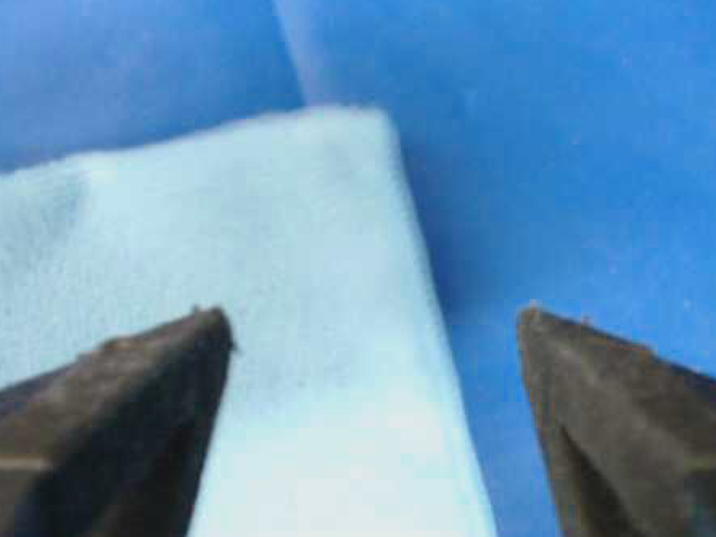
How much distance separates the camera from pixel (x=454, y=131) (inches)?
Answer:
10.5 in
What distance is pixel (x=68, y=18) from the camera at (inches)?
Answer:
10.5 in
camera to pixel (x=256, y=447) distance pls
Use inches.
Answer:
9.3 in
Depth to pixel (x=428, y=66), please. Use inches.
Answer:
10.7 in
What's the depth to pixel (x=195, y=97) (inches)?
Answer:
10.4 in
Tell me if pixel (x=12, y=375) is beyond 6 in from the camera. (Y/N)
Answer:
Y
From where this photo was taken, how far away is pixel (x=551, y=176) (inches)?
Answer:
10.5 in
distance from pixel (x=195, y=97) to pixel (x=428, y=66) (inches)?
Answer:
2.4 in
